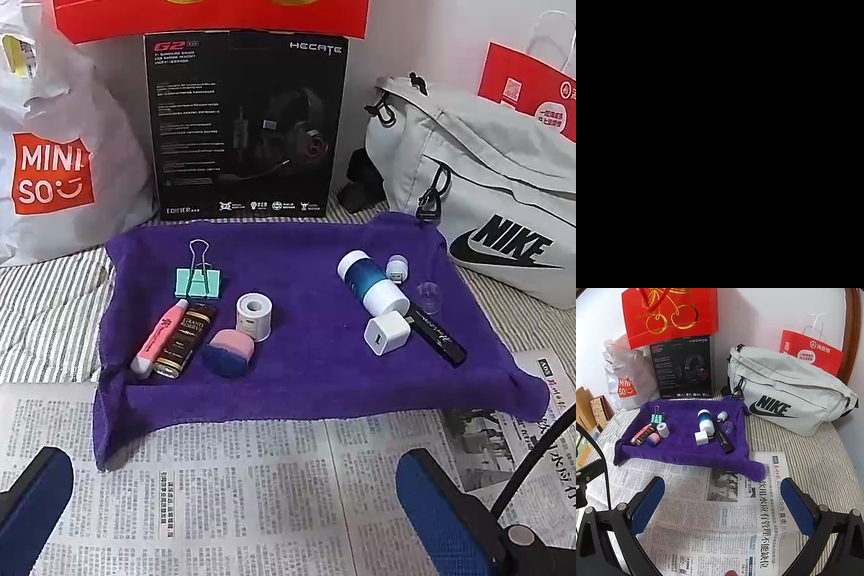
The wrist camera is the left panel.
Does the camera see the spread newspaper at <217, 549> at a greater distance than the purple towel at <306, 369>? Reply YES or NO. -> NO.
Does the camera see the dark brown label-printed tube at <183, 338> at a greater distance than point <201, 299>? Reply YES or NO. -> NO.
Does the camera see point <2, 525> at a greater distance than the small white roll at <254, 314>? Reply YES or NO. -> NO.
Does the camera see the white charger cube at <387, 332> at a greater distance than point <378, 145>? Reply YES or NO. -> NO.
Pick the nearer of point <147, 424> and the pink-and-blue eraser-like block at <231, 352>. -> Point <147, 424>.
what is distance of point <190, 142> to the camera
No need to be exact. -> Around 41 cm.
